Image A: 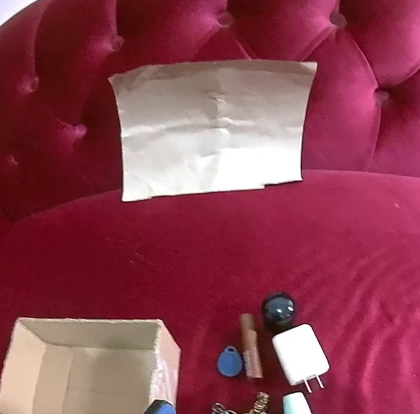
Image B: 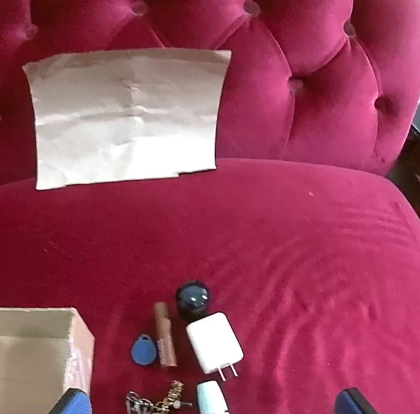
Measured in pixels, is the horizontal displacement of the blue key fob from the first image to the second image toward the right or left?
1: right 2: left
2

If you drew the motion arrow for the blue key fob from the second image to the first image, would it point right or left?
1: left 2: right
2

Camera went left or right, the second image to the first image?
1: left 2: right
1

